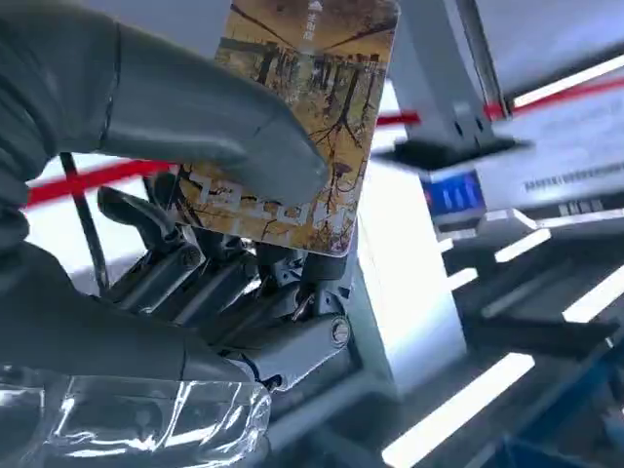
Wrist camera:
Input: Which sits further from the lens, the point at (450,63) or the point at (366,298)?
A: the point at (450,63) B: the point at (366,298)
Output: B
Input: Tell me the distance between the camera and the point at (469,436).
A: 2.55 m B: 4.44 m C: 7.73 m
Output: A
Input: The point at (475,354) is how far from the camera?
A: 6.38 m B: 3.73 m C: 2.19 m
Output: B
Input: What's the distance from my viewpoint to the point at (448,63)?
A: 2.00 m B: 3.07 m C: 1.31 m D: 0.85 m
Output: C
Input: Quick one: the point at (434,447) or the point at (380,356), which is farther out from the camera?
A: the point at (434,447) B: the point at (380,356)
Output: B
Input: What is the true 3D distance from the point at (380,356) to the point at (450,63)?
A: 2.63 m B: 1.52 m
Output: A
